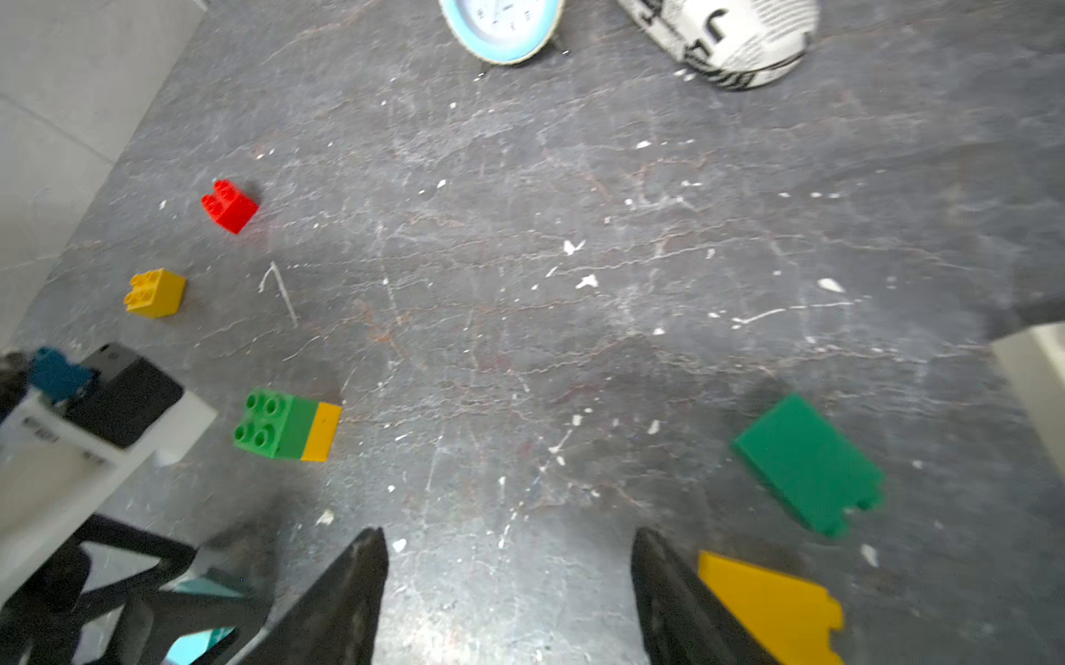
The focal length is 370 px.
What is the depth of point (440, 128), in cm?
28.7
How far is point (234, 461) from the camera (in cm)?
25.0
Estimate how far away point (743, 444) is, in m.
0.152
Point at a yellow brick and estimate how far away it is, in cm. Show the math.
Position in the image: (153, 298)
Edge pixels: (147, 317), (161, 268)
Apparent size = sqrt((161 - 147)^2 + (317 - 268)^2) = 51 px
True size ≈ 4.0 cm
Distance = focal length * true size / apparent size = 370 * 4.0 / 51 = 29.0 cm
